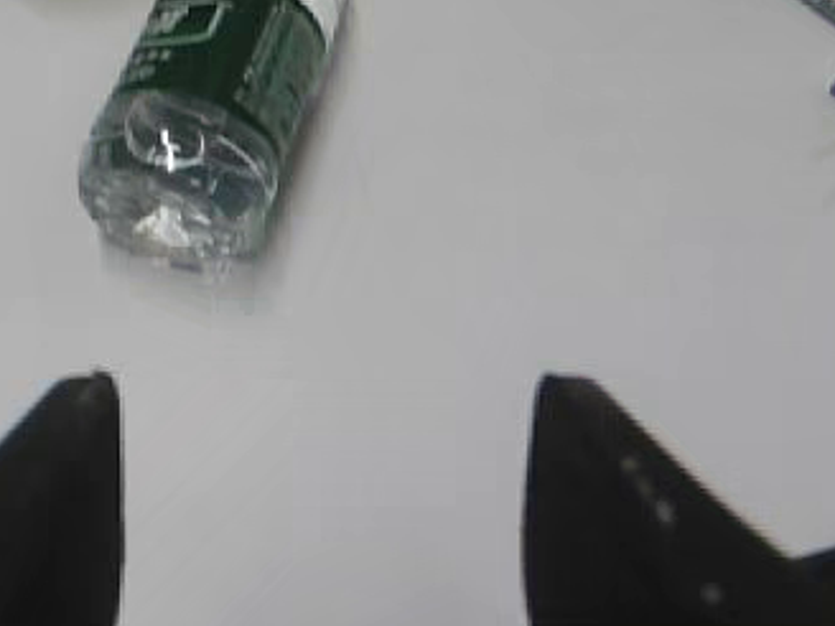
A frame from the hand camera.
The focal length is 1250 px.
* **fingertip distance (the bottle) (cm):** 25
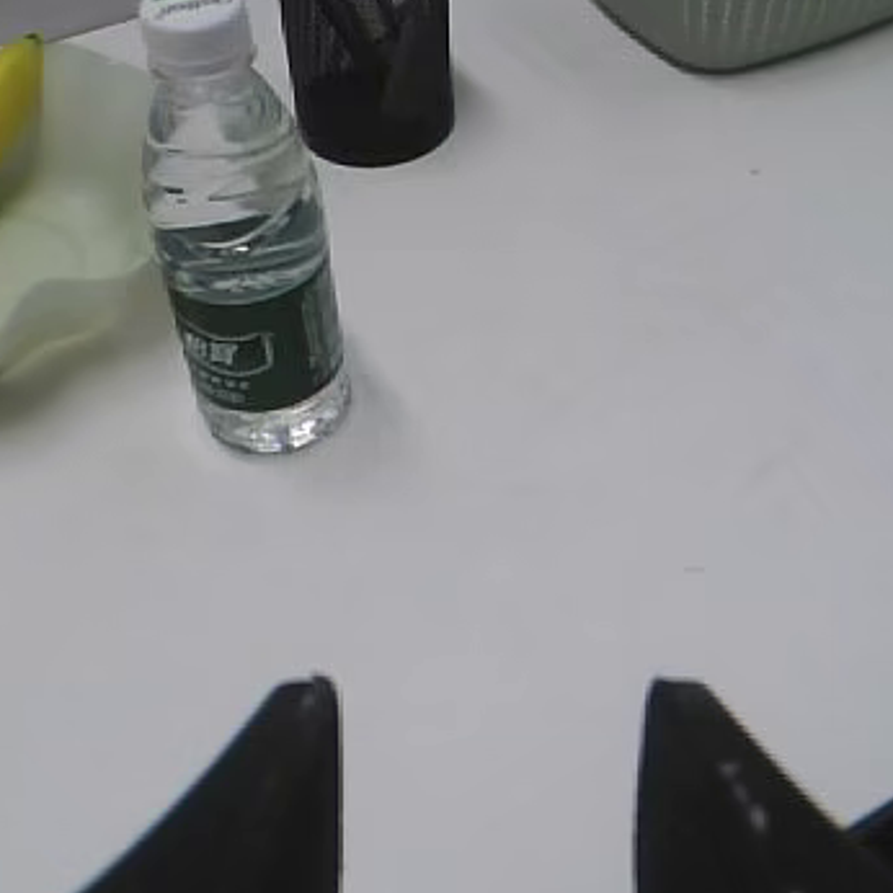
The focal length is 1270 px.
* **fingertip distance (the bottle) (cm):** 31
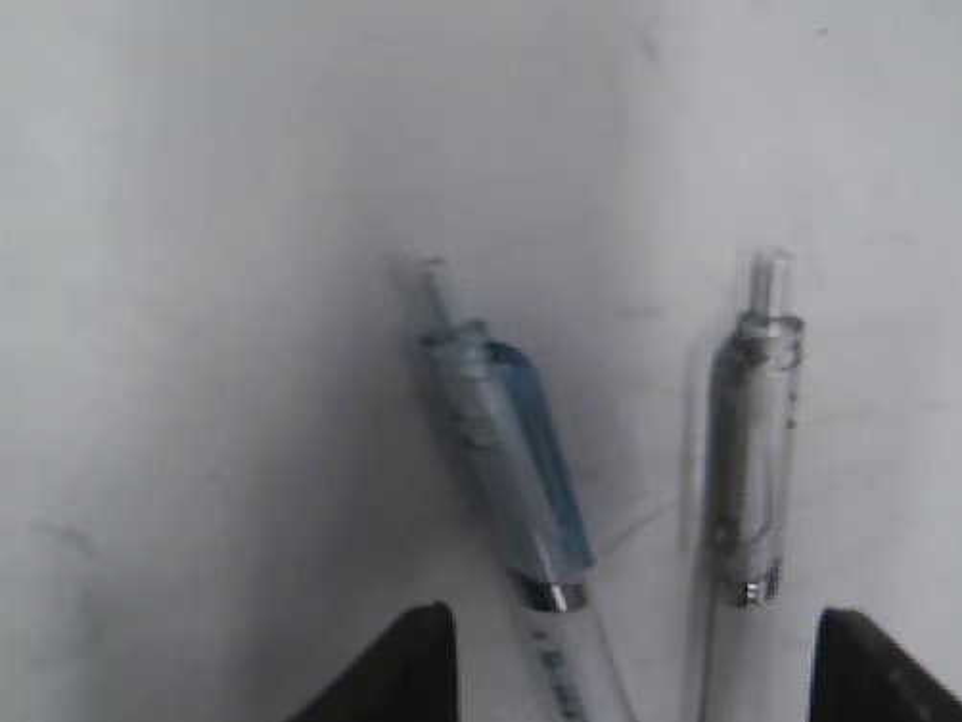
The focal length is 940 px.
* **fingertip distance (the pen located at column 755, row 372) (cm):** 6
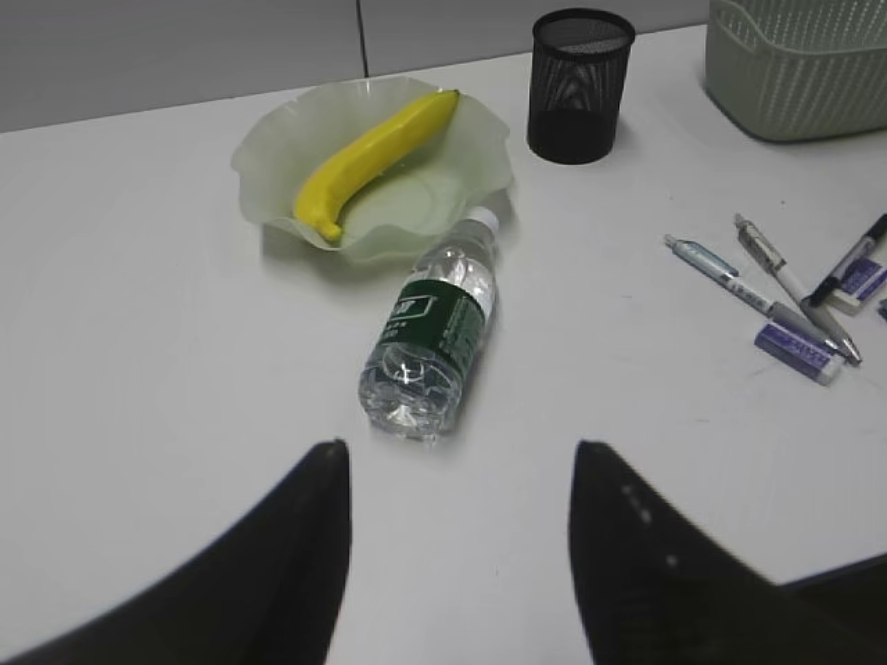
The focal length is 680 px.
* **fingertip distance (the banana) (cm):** 42
